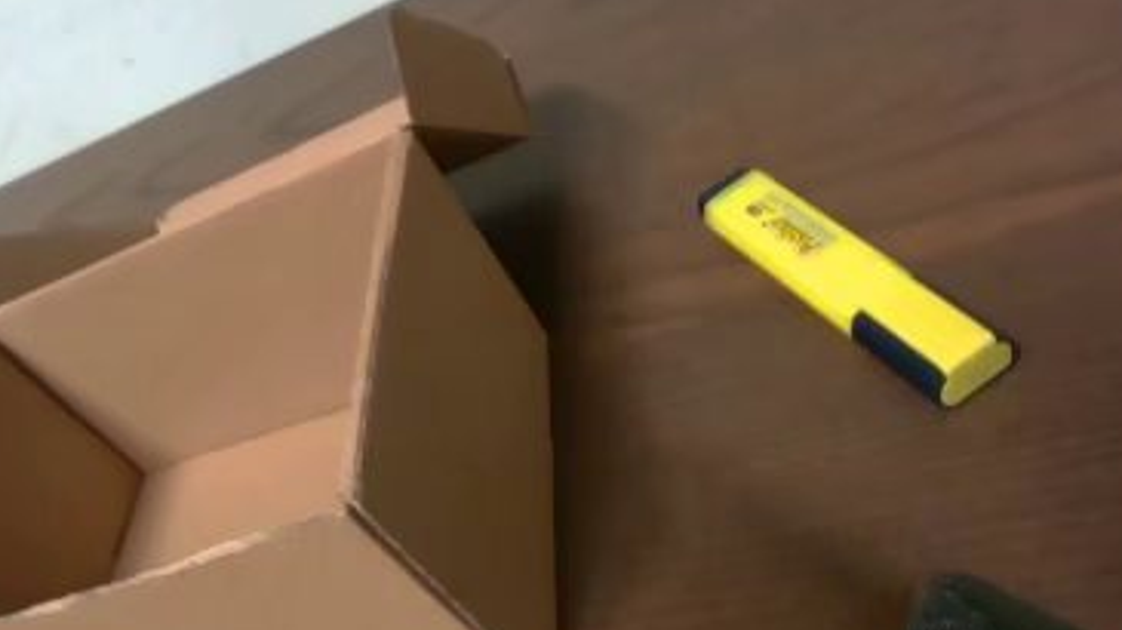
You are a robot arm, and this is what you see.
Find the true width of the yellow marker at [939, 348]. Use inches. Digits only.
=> 0.9
